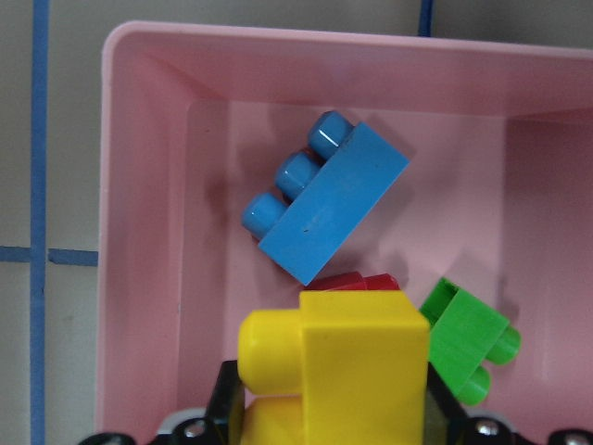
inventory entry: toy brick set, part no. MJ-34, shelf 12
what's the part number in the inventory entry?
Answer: MJ-34
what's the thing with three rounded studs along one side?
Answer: it's a toy building block.
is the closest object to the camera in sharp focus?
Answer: no, it's a bit blurry
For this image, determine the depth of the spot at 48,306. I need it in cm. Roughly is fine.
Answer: 29 cm
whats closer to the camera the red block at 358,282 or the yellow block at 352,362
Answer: the yellow block
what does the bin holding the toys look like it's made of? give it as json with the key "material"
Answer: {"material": "plastic"}
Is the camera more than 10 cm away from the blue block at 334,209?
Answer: yes
